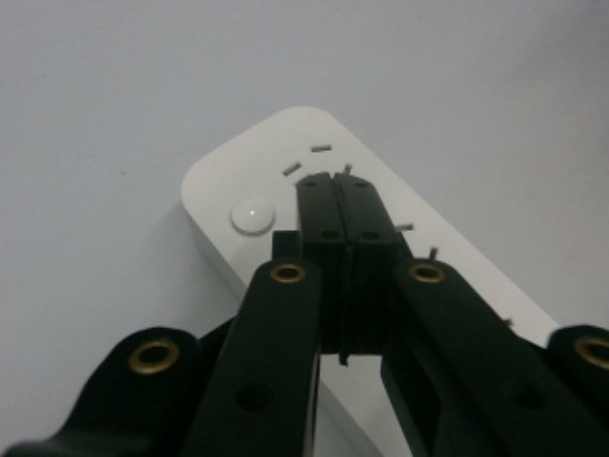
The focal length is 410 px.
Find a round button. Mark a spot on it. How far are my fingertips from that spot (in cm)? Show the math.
Where the fingertips would meet: at (320, 210), depth ≈ 10.8 cm
Round button: at (250, 214), depth ≈ 14.2 cm
Forward = object depth − fingertip depth = 14.2 − 10.8 = 3.4 cm
Right of the fingertips ≈ -2.3 cm
Down from the fingertips ≈ 0.0 cm
Total distance = √(forward² + right² + down²) = √(3.4² + (-2.3)² + 0.0²) = 4.1 cm
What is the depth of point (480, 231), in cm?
17.8
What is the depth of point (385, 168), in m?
0.154
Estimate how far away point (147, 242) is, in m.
0.171
